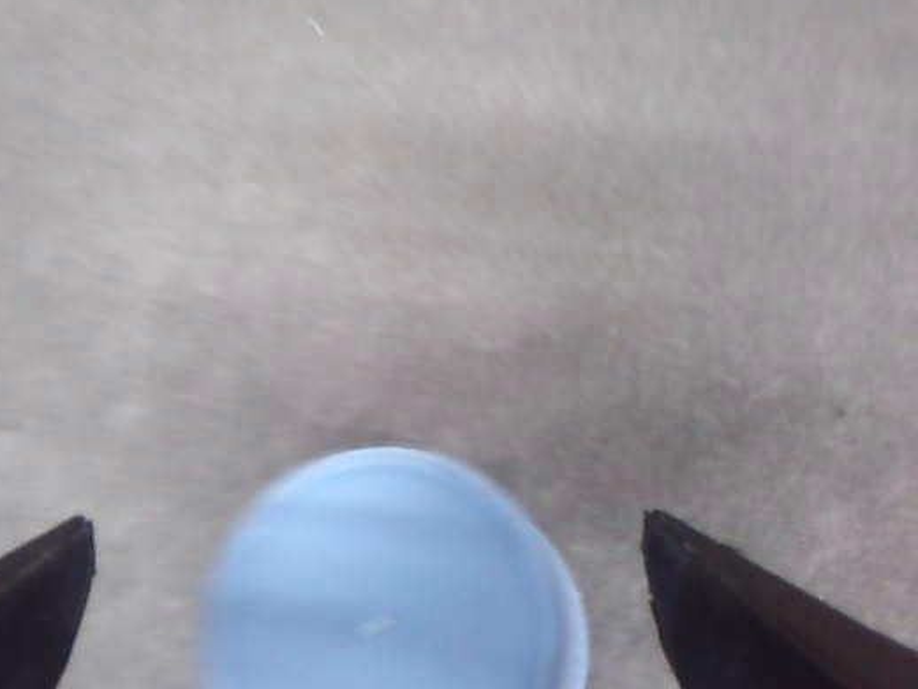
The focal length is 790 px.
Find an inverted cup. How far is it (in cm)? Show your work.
Pixel: (393, 610)
Endpoints: (199, 610), (584, 610)
Size in pixels = 584 - 199 = 385 px
True size ≈ 6.0 cm
Depth = focal length * true size / size in pixels = 790 * 6.0 / 385 = 12.3 cm
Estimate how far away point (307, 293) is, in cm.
26.4
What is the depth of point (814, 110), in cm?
26.1
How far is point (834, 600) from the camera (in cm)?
21.1
